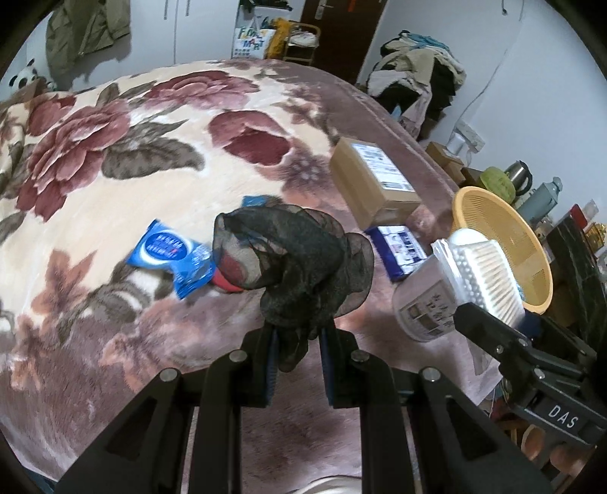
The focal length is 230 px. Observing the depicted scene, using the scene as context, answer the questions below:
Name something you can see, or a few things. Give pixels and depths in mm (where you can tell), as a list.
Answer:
- dark blue packet (398, 245): 349 mm
- black mesh scrunchie (292, 262)
- floral blanket (113, 160): 367 mm
- blue wipes packet (170, 252): 231 mm
- cardboard box (374, 182): 342 mm

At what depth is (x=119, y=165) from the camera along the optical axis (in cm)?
36.2

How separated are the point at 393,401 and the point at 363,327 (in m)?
0.237

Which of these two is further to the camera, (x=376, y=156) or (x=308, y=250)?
(x=376, y=156)

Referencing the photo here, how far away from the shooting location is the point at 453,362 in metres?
0.265

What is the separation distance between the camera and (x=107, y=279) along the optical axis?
0.769ft

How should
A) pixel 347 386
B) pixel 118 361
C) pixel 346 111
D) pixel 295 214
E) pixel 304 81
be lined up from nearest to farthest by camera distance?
pixel 347 386
pixel 295 214
pixel 118 361
pixel 346 111
pixel 304 81

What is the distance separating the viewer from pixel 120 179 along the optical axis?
1.135ft

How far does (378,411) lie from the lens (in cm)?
5.0

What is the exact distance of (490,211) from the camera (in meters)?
0.383

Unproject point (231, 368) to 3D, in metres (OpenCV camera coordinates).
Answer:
(-0.024, 0.038, 0.069)

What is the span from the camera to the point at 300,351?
9.6cm

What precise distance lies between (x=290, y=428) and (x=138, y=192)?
42.4 cm

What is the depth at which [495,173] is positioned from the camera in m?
0.874

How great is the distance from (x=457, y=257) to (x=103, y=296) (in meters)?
0.373

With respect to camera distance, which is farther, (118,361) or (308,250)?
(118,361)

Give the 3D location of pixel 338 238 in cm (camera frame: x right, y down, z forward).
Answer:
(1.5, -0.6, 9.6)

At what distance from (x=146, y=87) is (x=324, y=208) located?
0.872m
